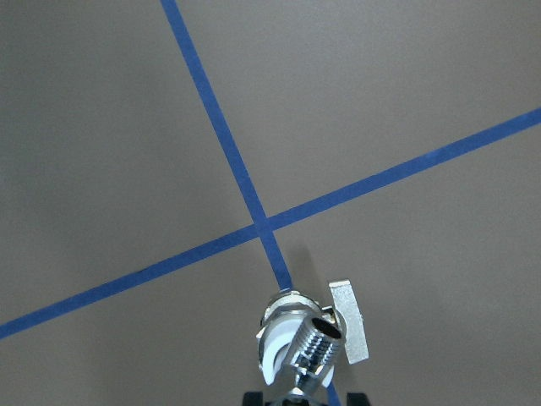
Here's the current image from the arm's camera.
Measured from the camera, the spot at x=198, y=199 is 280 millimetres away.
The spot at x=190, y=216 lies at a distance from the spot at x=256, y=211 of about 48 millimetres.
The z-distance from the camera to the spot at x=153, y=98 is 283 millimetres.
